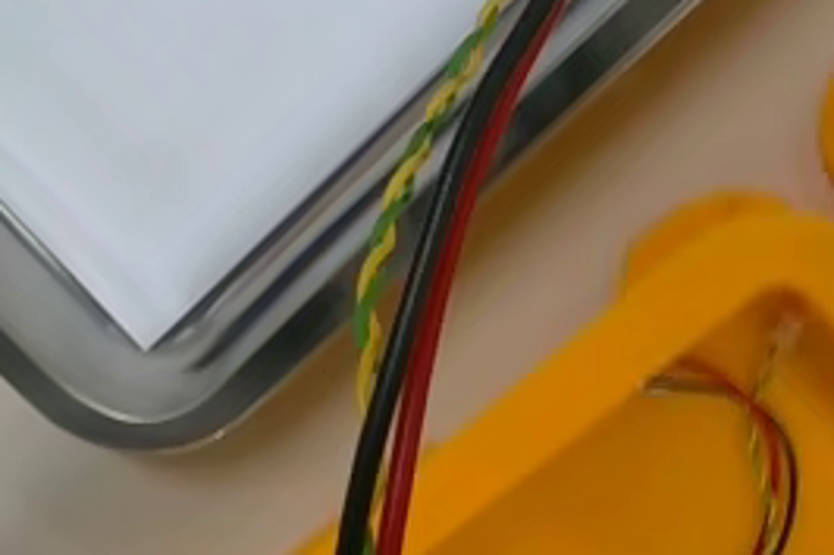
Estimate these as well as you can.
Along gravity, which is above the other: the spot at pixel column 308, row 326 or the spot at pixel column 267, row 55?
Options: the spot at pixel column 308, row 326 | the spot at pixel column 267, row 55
the spot at pixel column 308, row 326
